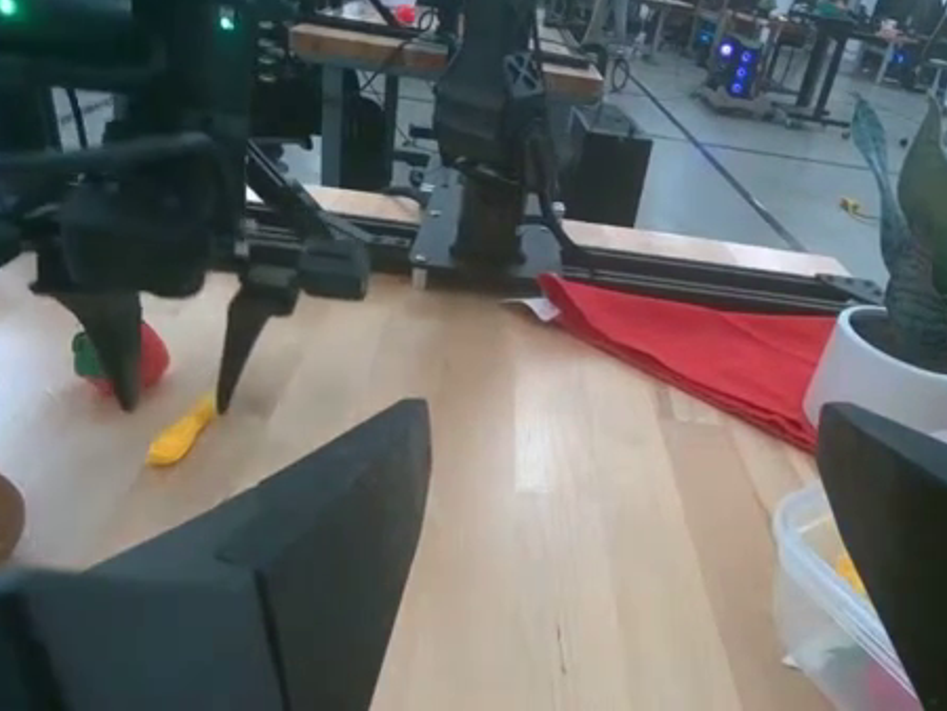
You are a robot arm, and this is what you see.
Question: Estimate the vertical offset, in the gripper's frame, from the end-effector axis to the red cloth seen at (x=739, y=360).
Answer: The gripper's vertical error to the red cloth seen at (x=739, y=360), expressed in its own frame, is 15.7 centimetres down.

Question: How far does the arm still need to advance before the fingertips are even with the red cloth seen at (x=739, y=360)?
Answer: The red cloth seen at (x=739, y=360) is 39.2 centimetres ahead.

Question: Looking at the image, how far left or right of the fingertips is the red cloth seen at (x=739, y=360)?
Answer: About 13.9 centimetres to the right, I think.

